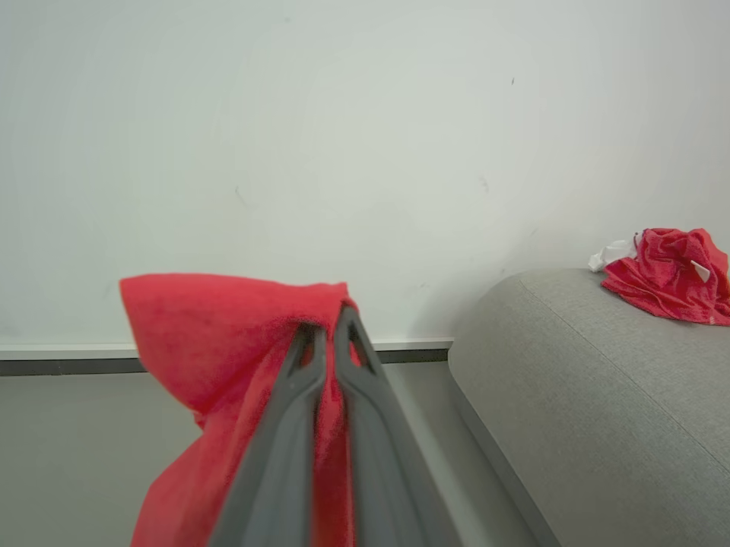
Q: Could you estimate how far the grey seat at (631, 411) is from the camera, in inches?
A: ~18.0 in.
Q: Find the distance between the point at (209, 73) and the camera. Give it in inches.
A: ~19.0 in.
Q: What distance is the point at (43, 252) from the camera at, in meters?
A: ~0.517 m.
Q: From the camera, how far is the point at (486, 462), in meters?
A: ~0.713 m.
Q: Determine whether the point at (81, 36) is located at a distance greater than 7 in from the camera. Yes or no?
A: Yes.
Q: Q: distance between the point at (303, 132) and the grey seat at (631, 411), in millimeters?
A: ~559 mm.
